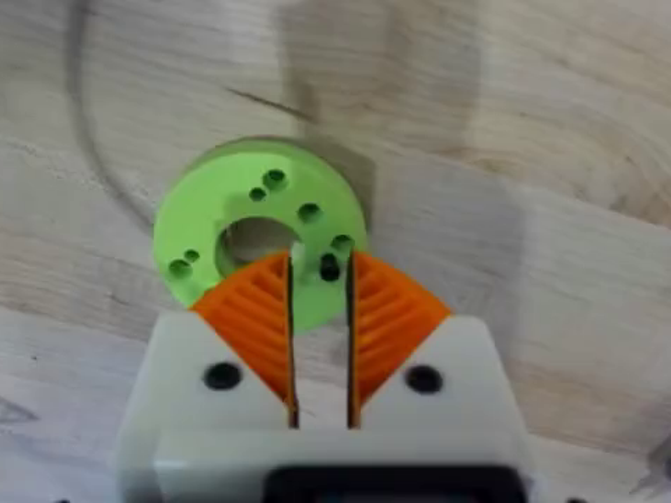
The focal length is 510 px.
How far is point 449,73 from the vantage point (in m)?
0.194

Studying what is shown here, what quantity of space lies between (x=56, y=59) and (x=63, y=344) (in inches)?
5.61

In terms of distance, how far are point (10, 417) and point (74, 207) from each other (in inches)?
5.83

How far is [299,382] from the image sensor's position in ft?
0.896

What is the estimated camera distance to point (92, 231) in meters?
0.223

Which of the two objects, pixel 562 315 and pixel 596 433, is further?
pixel 596 433

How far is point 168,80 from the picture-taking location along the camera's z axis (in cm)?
19.1

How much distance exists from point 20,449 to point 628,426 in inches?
13.84

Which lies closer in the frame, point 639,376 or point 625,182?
point 625,182

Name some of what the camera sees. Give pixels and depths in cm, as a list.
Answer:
- small dark screw (330, 268): 20.7 cm

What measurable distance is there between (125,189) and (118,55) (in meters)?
0.055

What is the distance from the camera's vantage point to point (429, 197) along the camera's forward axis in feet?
0.723

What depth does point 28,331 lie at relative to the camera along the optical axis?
251 millimetres

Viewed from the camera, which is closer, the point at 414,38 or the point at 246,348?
the point at 246,348

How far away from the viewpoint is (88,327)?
25.0cm

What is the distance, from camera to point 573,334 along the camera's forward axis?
0.262m

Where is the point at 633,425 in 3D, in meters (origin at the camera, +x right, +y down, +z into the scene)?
(0.167, 0.098, 0.297)

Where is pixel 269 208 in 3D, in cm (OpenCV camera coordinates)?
(-2.6, -1.7, 19.8)
